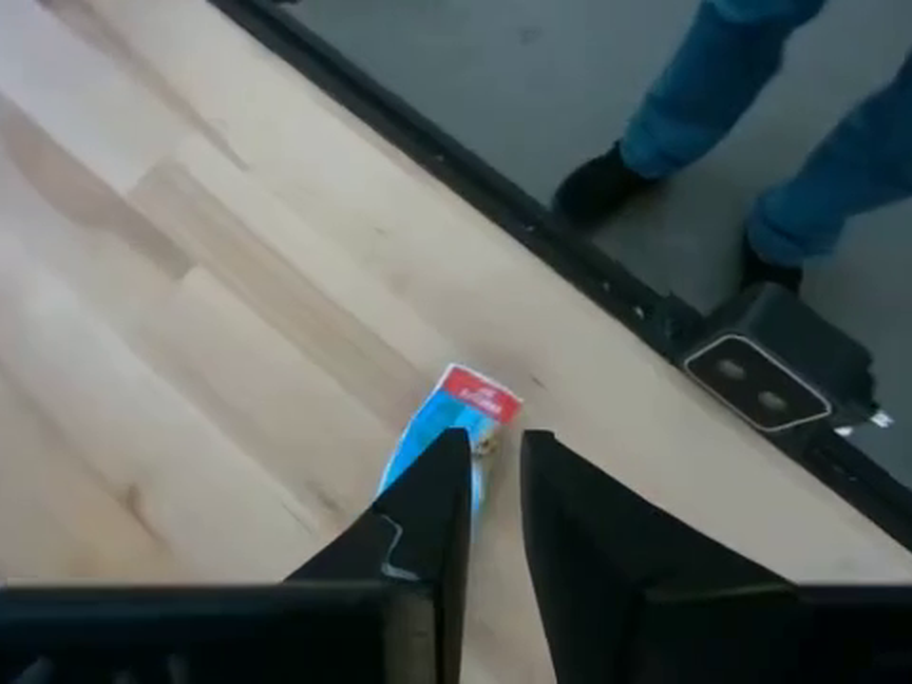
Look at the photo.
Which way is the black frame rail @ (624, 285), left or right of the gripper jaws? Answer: I'd say right.
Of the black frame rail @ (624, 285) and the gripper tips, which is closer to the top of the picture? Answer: The black frame rail @ (624, 285) is closer to the top edge than the gripper tips.
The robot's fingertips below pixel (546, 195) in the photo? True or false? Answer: True.
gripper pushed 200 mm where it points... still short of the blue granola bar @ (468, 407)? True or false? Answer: false
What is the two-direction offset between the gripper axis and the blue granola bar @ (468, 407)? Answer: It's 0.001 m to the right and 0.045 m down in the gripper's frame.
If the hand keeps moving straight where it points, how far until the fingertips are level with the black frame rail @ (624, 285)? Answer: About 0.160 m along the axis.
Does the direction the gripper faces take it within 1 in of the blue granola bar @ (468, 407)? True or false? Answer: false
